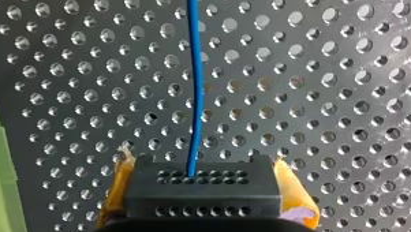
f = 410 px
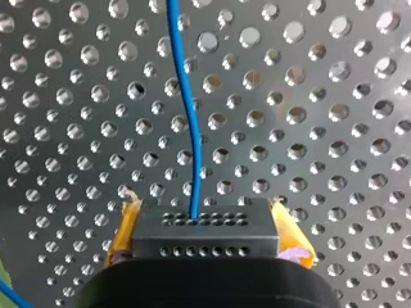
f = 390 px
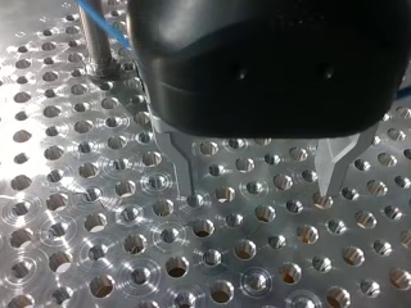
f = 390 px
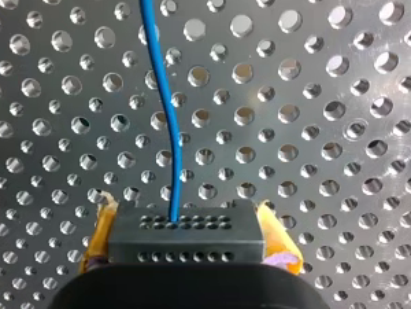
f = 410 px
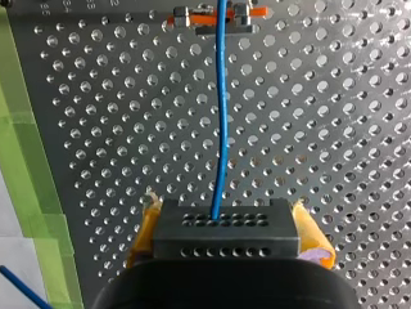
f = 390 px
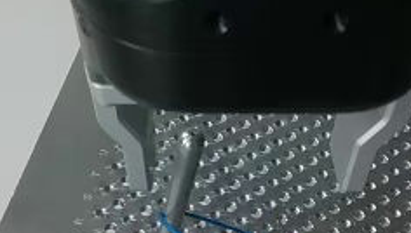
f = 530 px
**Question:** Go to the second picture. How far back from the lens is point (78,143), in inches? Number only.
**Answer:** 9

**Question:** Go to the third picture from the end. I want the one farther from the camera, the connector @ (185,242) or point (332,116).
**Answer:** point (332,116)

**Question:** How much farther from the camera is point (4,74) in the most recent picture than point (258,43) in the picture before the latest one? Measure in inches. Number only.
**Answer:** 5

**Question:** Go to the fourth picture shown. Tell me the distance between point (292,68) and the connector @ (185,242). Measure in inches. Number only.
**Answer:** 4

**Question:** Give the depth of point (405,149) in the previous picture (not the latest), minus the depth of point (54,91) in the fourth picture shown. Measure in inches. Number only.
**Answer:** 5

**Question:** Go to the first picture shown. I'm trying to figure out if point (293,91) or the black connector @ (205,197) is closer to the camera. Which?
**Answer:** black connector @ (205,197)

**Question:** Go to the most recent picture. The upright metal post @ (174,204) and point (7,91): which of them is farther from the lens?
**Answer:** point (7,91)

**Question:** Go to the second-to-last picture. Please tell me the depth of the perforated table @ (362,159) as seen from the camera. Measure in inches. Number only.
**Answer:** 13

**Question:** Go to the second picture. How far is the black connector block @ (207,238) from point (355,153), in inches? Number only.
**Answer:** 5

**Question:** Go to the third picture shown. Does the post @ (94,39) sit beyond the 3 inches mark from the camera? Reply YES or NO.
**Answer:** YES

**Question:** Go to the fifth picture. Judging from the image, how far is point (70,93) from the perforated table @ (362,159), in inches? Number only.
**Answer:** 10

